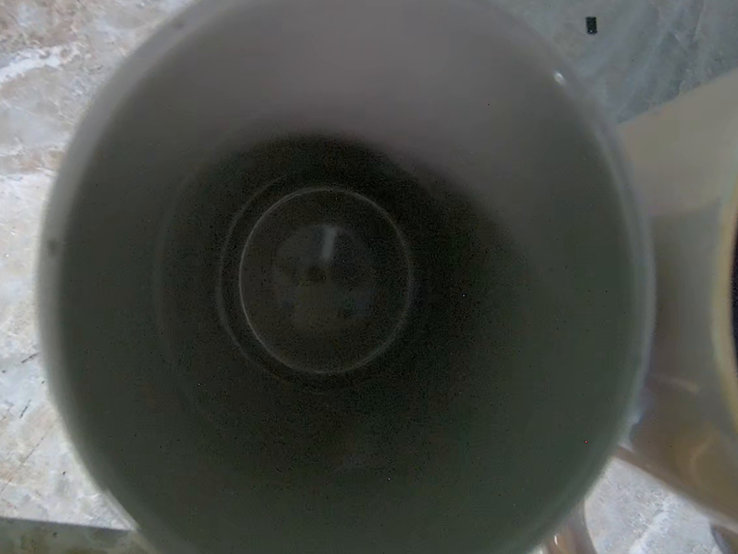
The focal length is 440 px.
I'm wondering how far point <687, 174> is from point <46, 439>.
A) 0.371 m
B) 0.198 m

B)

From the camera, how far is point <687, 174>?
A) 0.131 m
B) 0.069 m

B)

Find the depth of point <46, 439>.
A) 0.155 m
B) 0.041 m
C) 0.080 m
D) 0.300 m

A)

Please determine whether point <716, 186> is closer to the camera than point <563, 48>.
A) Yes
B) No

A)

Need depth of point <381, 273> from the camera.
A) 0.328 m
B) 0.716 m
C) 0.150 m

C)

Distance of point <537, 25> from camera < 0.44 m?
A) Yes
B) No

A)

